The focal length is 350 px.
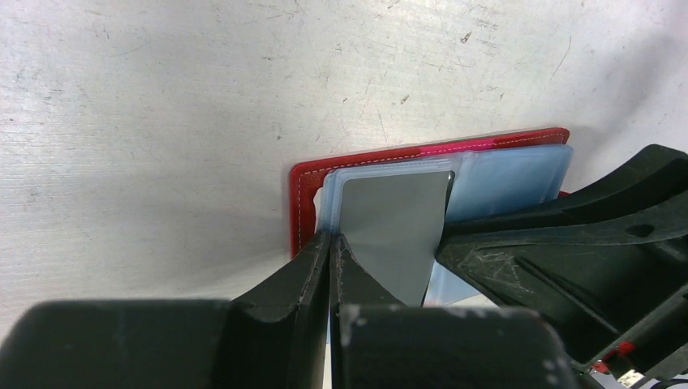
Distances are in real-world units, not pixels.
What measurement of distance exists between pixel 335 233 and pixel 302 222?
0.016 meters

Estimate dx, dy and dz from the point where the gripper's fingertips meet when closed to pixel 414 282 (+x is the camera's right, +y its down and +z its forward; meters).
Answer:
(0.043, 0.027, 0.035)

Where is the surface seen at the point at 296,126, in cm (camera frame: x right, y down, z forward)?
(-1.6, -2.6, 12.5)

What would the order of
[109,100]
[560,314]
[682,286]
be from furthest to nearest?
[560,314]
[682,286]
[109,100]

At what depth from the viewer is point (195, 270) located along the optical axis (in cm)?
13.5

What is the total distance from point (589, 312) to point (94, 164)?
196mm

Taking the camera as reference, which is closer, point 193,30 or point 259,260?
point 193,30

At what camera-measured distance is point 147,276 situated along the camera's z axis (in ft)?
0.419

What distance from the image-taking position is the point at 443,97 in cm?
14.7

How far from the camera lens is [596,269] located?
0.149 m

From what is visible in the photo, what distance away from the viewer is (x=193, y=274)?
0.136 meters

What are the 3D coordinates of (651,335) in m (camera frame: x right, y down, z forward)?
(0.133, 0.058, 0.149)

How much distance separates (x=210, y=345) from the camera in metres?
0.030

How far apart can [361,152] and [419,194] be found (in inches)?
1.46

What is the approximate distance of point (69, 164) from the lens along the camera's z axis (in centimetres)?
9.9

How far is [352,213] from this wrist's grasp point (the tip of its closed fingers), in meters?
0.014

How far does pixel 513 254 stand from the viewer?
0.157 meters

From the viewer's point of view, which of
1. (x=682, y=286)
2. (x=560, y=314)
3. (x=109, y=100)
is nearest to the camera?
(x=109, y=100)

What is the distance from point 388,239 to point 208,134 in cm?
9.2

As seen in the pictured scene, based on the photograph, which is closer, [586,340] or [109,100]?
[109,100]

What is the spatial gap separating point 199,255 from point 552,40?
0.179m

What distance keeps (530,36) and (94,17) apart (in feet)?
0.525

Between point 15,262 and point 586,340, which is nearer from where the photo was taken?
point 15,262

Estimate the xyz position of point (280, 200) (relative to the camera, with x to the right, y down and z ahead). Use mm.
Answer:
(-24, 1, 137)

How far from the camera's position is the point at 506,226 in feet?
0.575

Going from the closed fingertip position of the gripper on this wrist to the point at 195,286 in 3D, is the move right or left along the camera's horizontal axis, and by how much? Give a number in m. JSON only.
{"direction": "left", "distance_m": 0.053}

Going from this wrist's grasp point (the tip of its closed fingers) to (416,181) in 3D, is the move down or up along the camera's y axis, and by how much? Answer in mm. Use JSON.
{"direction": "up", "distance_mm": 25}
